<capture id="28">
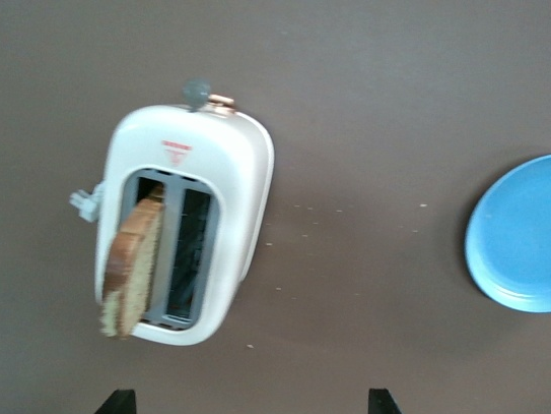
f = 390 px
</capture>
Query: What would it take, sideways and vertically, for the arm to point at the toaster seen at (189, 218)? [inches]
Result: Roughly 2.8 inches left and 2.8 inches up.
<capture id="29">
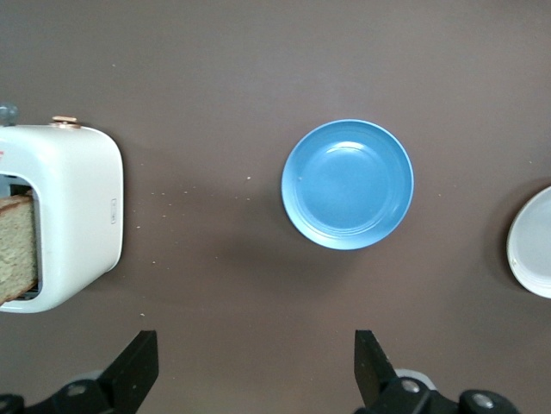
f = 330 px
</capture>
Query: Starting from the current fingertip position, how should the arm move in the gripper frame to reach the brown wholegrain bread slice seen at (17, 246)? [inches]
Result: Go 10.9 inches left, 0.2 inches up and 7.9 inches forward.
